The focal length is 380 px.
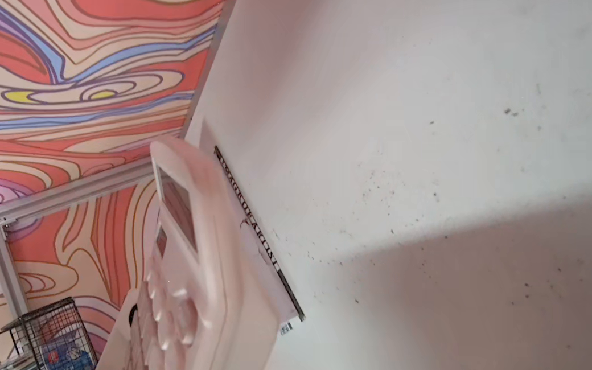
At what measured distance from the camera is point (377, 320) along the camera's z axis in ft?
1.136

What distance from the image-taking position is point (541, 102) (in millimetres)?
209

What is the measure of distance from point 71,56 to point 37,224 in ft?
1.319

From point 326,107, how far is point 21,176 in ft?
1.743

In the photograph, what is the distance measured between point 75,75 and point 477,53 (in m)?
0.410

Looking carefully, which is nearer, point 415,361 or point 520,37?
point 520,37

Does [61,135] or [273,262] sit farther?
[61,135]

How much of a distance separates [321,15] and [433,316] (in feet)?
0.716

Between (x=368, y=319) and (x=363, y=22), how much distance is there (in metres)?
0.224

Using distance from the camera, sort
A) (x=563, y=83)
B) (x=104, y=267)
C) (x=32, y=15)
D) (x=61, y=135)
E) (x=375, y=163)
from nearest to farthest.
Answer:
(x=563, y=83) → (x=375, y=163) → (x=32, y=15) → (x=61, y=135) → (x=104, y=267)

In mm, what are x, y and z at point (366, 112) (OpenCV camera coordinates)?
(45, -44, 297)

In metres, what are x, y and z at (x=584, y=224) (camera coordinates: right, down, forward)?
(0.124, 0.020, 0.206)

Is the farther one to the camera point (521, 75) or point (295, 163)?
point (295, 163)

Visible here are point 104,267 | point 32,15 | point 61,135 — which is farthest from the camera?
point 104,267

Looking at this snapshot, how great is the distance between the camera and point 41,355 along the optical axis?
1.573 feet

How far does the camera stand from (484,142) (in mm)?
234

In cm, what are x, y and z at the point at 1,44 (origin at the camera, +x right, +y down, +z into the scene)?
(-28.5, -13.0, 33.8)

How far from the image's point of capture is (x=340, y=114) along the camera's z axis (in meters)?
0.321

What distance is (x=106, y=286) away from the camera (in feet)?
2.198

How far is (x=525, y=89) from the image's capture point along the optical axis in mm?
213

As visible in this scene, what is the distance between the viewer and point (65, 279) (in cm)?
64.1

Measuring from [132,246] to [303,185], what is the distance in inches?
18.80

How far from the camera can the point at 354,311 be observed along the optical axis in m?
0.371
